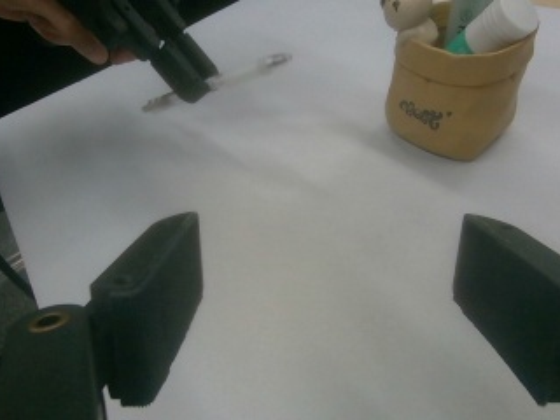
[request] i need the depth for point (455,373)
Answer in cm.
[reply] 16.9
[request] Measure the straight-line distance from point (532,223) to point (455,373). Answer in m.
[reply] 0.101
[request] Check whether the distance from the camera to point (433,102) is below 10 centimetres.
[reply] no
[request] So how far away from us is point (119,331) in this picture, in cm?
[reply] 6.7
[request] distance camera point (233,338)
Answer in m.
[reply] 0.205
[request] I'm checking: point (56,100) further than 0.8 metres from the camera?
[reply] no
